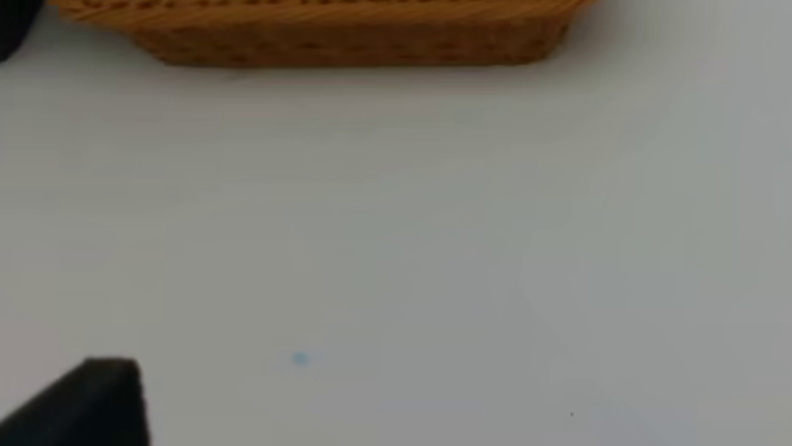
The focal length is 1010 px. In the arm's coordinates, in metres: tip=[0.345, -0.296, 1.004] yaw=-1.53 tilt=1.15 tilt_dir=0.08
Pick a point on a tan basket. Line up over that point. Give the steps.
Tan basket: pixel (336, 22)
Spot straight below the gripper: below the picture
Error right in the picture ~ -0.083 m
Error up in the picture ~ 0.322 m
Picture right, in the arm's axes = (cos(yaw), sin(yaw)) = (cos(-1.53), sin(-1.53)) = (0.041, -0.999)
Picture up, in the arm's axes = (-sin(yaw), cos(yaw)) = (0.999, 0.041)
Move = error right * picture right + error up * picture up = -0.083 * (0.041, -0.999) + 0.322 * (0.999, 0.041) = (0.318, 0.096) m
Goal = tip + move = (0.345, -0.296) + (0.318, 0.096) = (0.663, -0.200) m
Distance to move = sqrt(0.318**2 + 0.096**2) = 0.332 m
Lined up to begin with (within 0.02 m)? 0.332 >= 0.02, so no
